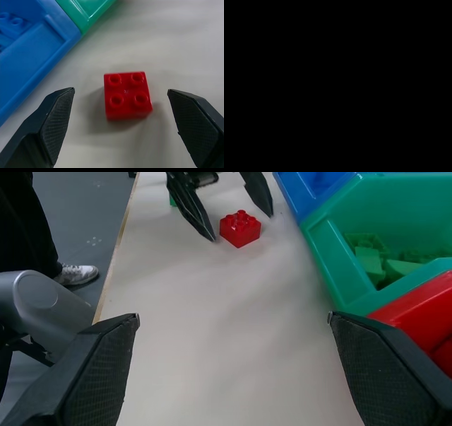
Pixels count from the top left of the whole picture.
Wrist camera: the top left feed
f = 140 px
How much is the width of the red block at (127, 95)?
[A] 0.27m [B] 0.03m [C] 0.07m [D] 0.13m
B
